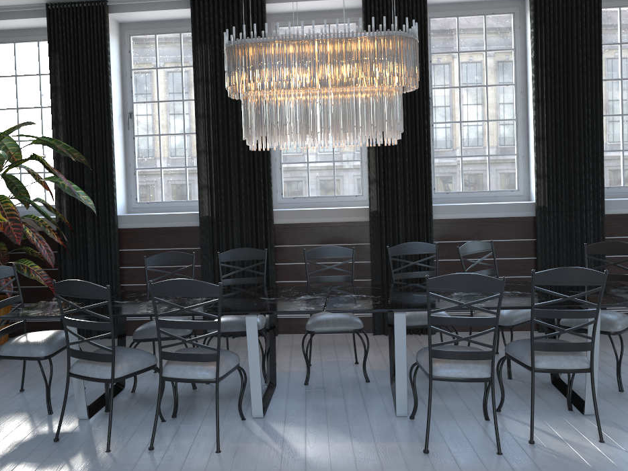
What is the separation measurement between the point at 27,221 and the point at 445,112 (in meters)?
4.33

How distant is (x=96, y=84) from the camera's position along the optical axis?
577cm

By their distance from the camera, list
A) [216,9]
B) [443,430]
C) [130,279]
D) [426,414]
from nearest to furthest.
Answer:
[443,430] → [426,414] → [216,9] → [130,279]

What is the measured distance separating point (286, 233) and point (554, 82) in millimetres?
2850

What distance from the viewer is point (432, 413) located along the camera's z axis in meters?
3.74

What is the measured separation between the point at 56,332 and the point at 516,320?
327 centimetres

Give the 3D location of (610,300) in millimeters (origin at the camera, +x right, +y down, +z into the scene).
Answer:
(1753, 380, 3538)

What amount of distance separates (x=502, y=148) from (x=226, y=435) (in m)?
3.91

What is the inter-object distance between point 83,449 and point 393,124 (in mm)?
2636

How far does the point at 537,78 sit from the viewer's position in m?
5.37

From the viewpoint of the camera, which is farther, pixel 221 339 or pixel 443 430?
pixel 221 339

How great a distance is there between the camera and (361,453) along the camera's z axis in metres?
3.23

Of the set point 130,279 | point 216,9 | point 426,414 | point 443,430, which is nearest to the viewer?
point 443,430

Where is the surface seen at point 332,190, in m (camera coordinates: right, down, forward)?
(0.19, -0.46, 6.05)

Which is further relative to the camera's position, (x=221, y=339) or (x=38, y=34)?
(x=38, y=34)

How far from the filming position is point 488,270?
4781 millimetres

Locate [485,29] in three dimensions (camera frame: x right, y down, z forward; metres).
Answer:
(1.69, -2.03, 5.76)

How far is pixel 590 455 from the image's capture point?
312 centimetres

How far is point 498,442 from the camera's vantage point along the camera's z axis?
317 cm

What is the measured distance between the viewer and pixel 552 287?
13.1 feet

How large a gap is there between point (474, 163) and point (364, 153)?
109 centimetres

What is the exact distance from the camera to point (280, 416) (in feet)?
12.4

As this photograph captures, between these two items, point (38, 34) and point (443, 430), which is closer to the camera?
point (443, 430)
